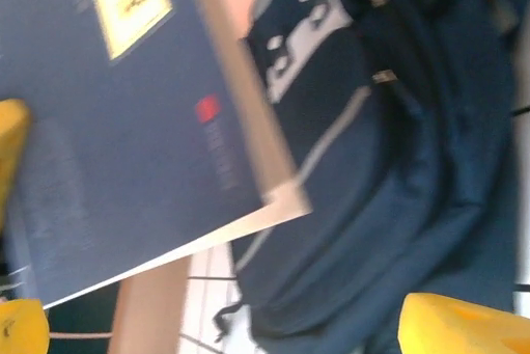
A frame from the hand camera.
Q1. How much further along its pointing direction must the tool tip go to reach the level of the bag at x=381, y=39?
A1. 227 millimetres

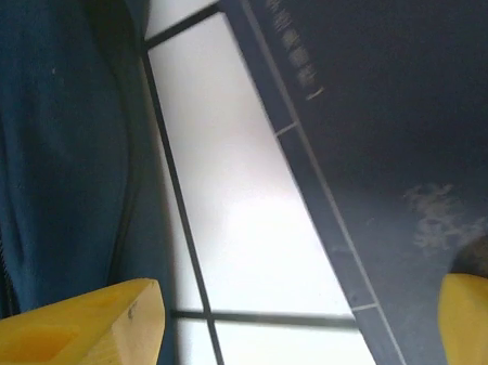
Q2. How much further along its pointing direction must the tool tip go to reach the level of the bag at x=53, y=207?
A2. 36 millimetres

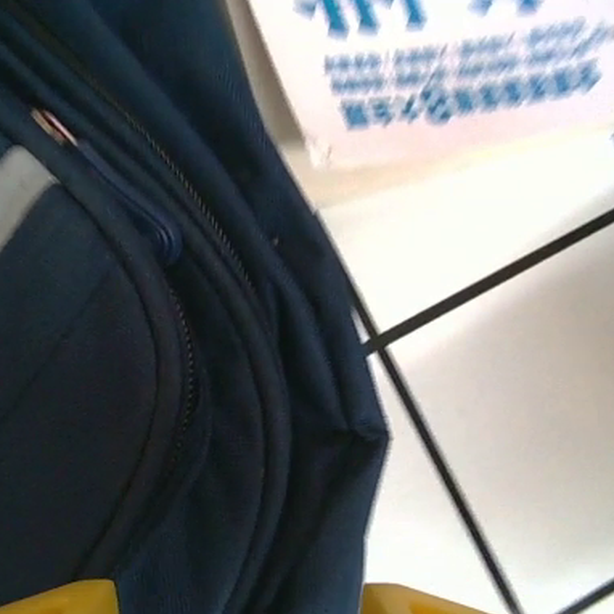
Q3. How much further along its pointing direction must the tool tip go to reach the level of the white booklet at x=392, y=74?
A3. 109 millimetres

